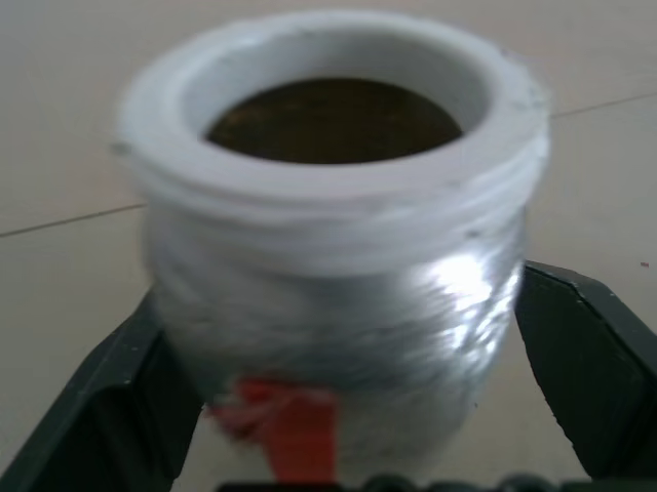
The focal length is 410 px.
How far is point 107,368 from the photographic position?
6.1cm

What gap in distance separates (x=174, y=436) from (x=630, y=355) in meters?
0.075

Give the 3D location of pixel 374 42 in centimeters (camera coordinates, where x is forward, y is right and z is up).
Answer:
(6.6, 0.8, 3.4)

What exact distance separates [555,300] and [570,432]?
0.95 inches

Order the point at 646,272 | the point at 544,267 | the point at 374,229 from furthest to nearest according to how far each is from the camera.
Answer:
the point at 646,272 > the point at 544,267 > the point at 374,229

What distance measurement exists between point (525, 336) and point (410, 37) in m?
0.065

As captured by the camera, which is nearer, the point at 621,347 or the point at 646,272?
the point at 621,347

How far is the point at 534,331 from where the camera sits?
0.273ft

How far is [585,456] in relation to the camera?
69mm

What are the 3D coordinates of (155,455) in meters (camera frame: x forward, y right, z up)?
(0.066, -0.029, -0.035)

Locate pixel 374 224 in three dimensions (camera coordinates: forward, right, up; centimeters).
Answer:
(5.5, 0.6, 0.3)

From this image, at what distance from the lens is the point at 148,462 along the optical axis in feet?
0.215

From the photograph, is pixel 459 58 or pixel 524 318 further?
pixel 524 318

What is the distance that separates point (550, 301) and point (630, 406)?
2.2cm

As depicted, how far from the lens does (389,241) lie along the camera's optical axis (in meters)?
0.056

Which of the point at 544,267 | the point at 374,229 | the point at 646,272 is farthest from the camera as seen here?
the point at 646,272

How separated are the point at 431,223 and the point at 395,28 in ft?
0.113

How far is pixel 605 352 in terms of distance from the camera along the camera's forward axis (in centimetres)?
6.5

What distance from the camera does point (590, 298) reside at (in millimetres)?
70

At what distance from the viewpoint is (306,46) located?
0.216 feet

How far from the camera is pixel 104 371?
0.061 meters

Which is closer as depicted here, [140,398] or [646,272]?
[140,398]

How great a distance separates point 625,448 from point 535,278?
32 mm
